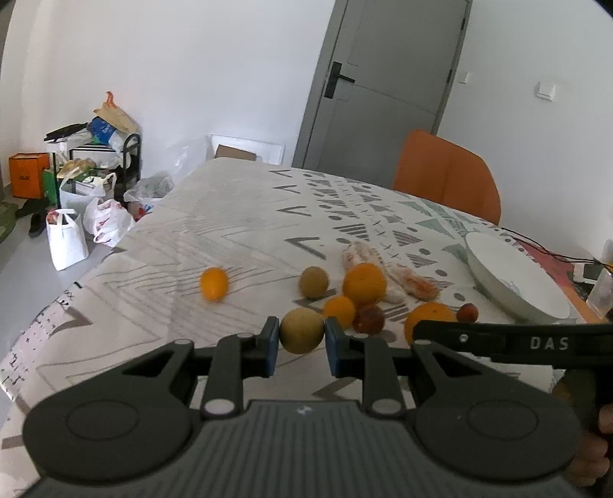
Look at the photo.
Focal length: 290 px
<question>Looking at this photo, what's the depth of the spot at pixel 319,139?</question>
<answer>1658 mm</answer>
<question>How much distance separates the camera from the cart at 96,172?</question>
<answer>1280 mm</answer>
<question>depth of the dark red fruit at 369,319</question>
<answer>210 mm</answer>
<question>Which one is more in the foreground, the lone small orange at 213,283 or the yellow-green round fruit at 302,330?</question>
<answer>the yellow-green round fruit</answer>
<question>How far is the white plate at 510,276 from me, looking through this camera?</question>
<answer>374 mm</answer>
